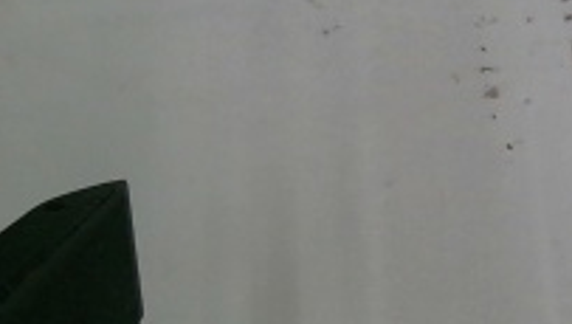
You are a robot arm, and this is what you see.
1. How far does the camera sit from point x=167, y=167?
21.5 cm
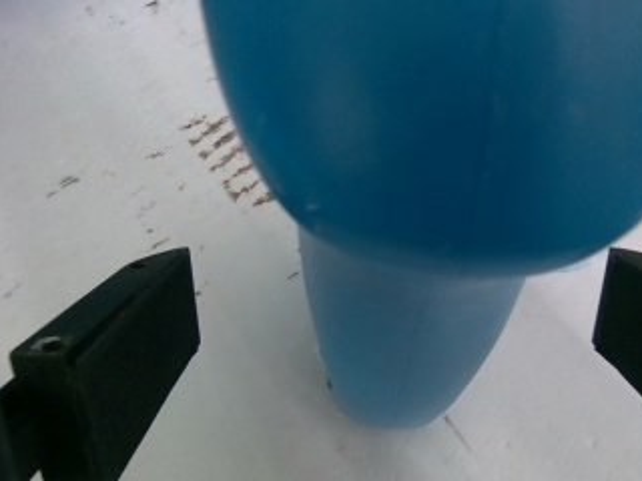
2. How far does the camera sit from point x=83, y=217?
21.4 cm
